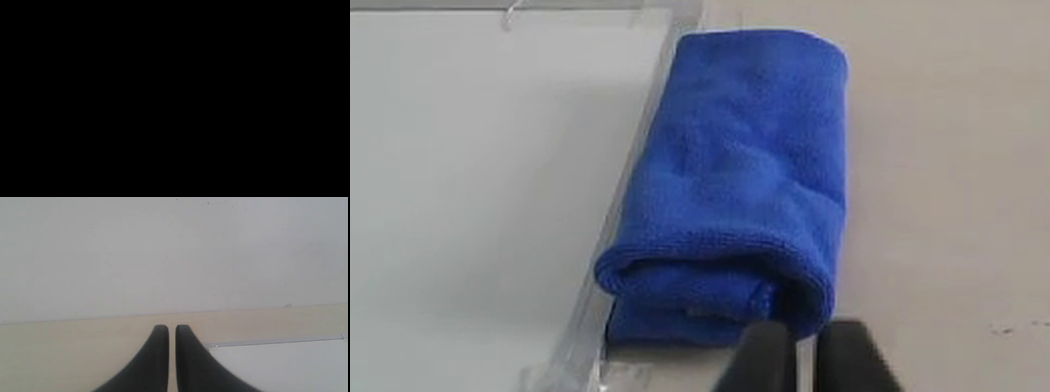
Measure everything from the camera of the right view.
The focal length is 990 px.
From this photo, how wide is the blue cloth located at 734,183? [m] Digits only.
0.084
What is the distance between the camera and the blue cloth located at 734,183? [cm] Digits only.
36.4
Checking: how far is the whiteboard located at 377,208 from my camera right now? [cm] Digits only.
41.2
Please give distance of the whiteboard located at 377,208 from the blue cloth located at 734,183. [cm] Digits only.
16.0
